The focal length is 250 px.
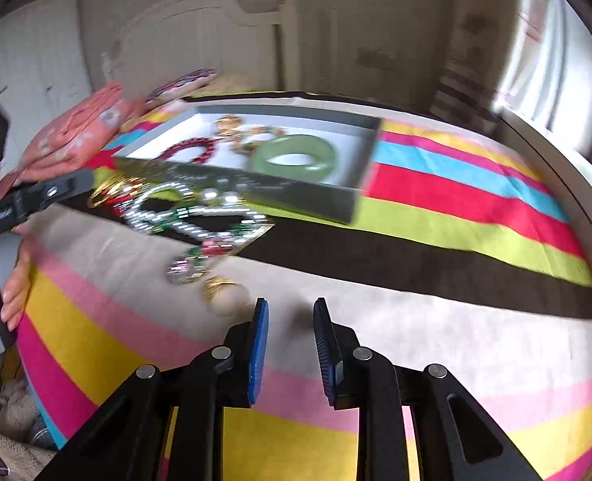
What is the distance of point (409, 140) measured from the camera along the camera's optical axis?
0.287 meters

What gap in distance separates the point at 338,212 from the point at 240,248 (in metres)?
0.071

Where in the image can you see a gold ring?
[218,288]

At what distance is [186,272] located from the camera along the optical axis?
0.490ft

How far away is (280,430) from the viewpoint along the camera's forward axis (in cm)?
8.7

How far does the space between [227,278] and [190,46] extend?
1.431 m

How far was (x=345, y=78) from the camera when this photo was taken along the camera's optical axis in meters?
0.926

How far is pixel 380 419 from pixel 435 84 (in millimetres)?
1197

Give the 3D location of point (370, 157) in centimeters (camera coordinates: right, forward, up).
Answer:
(6.1, 18.6, 6.7)

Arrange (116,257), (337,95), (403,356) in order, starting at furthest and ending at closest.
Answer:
(337,95), (116,257), (403,356)

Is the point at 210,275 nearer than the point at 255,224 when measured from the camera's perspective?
Yes

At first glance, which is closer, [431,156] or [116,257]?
[116,257]

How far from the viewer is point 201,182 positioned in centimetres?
20.1

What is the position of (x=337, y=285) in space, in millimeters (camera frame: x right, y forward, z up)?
(24, 141, -26)

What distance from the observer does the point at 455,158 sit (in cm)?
26.1

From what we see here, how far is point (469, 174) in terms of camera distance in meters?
0.235

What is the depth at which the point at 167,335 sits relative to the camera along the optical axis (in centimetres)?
11.9

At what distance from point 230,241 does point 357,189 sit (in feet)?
0.293

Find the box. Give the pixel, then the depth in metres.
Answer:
[298,190], 0.168 metres
